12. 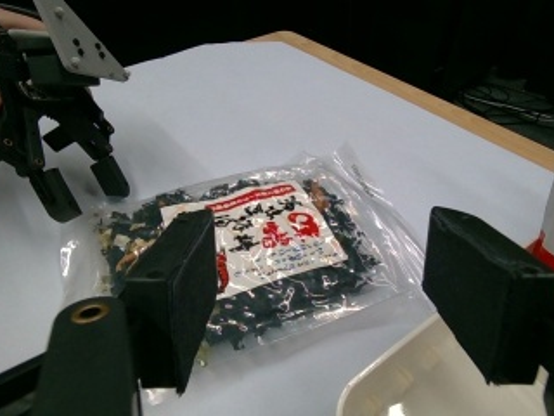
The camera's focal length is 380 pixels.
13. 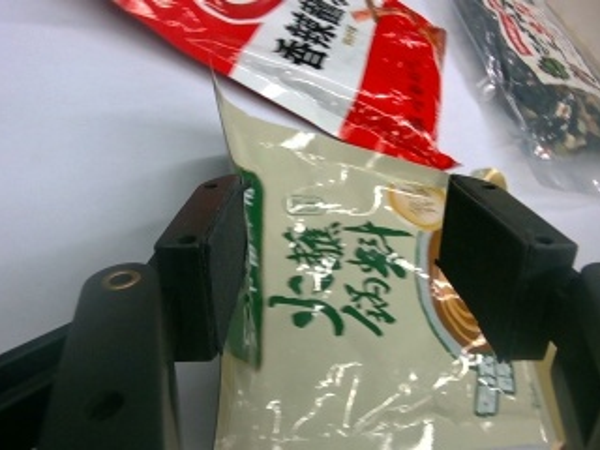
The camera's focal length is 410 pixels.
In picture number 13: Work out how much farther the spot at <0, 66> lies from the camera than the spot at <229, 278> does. The camera's distance to the spot at <0, 66> is greater than its distance to the spot at <229, 278> by 6cm.
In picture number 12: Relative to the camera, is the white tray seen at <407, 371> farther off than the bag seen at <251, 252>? No
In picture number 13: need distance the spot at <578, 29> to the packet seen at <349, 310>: As the crow flies, the spot at <578, 29> to the packet seen at <349, 310> is 46cm.
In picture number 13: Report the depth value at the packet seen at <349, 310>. The packet seen at <349, 310> sits 15cm from the camera.
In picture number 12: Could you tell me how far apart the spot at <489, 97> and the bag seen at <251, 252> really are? The spot at <489, 97> and the bag seen at <251, 252> are 200cm apart.
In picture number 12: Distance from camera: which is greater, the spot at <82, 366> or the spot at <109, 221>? Between the spot at <82, 366> and the spot at <109, 221>, the greater distance from the camera belongs to the spot at <109, 221>.
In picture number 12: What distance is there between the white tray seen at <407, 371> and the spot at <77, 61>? A string stretched from the white tray seen at <407, 371> to the spot at <77, 61> would measure 30cm.
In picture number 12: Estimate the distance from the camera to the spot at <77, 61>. Relative to the camera, the spot at <77, 61> sits at a depth of 28cm.
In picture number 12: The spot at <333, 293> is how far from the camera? In camera coordinates, the spot at <333, 293> has a depth of 26cm.
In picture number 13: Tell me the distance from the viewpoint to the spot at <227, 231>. The depth of the spot at <227, 231> is 10cm.
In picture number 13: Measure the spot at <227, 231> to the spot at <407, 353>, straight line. The distance from the spot at <227, 231> to the spot at <407, 353> is 9cm.
